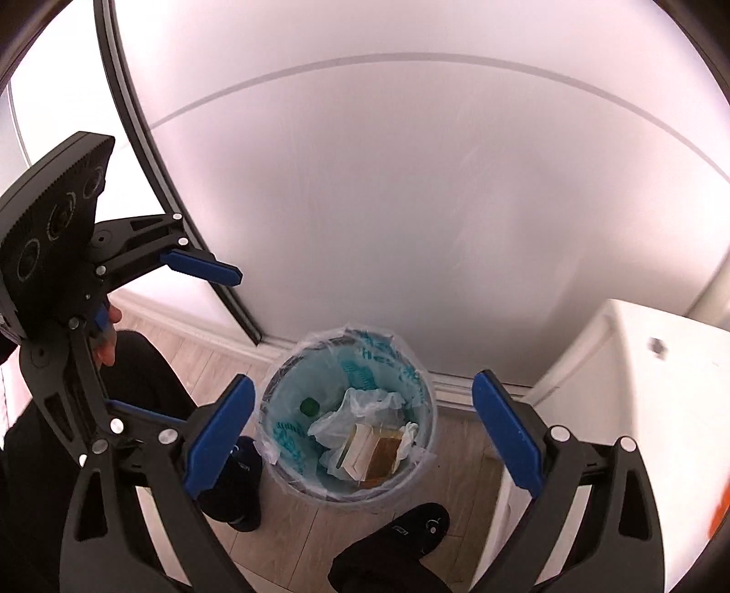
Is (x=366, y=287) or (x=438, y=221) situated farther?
(x=366, y=287)

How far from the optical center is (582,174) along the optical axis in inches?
6.99

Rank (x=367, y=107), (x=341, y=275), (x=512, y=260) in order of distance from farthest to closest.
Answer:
(x=341, y=275) → (x=512, y=260) → (x=367, y=107)

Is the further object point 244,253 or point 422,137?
point 244,253

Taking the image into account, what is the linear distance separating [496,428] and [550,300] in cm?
30.8

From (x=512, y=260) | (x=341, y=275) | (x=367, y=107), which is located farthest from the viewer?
(x=341, y=275)

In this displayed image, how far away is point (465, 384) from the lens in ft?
1.838

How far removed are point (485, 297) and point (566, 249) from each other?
13.2 centimetres

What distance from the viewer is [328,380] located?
1.728 feet

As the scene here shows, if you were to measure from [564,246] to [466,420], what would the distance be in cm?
51.4

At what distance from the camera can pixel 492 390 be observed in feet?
0.295

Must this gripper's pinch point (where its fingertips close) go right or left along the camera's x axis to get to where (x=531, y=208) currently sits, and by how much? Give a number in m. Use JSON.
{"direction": "right", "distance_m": 0.167}

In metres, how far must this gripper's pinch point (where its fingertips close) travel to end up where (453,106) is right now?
0.224

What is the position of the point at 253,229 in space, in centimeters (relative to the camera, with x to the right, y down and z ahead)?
(-16.3, -11.2, 39.0)

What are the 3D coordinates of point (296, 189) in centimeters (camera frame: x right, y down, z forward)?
(-7.8, -13.7, 31.0)

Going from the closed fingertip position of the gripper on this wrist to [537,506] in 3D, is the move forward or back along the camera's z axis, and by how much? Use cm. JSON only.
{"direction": "back", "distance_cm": 8.9}

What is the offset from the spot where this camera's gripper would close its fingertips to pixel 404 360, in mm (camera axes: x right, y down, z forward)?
(66, 54, 309)

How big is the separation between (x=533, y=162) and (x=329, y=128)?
19.6 centimetres

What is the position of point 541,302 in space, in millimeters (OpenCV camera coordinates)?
(240, -2, 319)

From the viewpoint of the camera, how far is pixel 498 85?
0.153 m

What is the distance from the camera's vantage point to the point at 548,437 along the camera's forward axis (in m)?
0.062

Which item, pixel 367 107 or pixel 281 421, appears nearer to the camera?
pixel 367 107

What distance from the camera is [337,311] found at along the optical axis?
0.497m

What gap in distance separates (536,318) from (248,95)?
45.9cm

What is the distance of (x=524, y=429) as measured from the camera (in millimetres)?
68

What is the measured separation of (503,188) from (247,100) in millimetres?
279

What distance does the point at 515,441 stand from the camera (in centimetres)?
7.0
